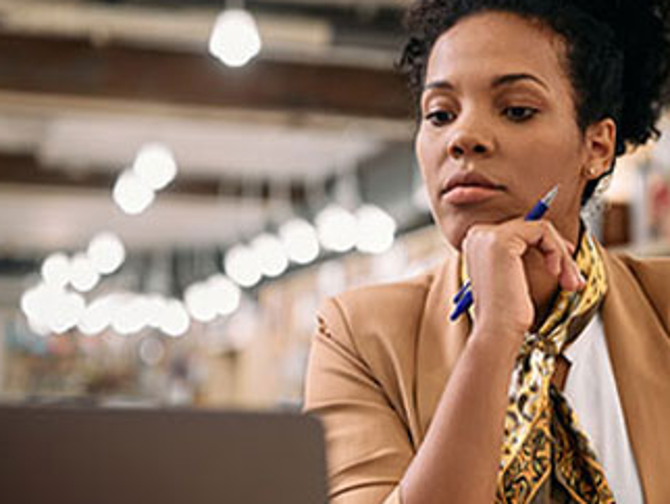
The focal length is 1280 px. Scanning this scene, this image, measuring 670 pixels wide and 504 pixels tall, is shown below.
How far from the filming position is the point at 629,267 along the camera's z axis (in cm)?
176

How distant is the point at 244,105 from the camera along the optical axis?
6.72 meters

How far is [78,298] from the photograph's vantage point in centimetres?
1610

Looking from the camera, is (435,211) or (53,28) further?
(53,28)

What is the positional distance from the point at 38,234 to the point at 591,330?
1264cm

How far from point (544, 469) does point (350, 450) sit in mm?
231

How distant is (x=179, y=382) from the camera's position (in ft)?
52.8

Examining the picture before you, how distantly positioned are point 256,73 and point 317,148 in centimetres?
246

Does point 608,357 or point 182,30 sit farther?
point 182,30

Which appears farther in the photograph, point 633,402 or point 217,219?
point 217,219

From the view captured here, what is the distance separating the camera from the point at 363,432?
5.06 ft

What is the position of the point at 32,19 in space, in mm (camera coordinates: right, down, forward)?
(-1346, -1029, 5895)

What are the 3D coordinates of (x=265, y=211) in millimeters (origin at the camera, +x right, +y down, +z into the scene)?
(-602, -348, 11245)

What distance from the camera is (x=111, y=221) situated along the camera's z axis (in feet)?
41.5

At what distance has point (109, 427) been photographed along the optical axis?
778 mm

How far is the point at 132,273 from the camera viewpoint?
16134 millimetres

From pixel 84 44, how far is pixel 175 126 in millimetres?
1976

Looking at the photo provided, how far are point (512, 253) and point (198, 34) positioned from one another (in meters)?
4.69

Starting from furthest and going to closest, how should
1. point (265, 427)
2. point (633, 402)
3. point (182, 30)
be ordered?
point (182, 30), point (633, 402), point (265, 427)

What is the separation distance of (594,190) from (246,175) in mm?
8489

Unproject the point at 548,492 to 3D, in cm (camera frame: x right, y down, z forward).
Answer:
(25, 28, 146)

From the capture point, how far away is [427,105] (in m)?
1.64

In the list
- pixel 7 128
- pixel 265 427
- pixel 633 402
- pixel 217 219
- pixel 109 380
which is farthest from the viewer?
pixel 109 380
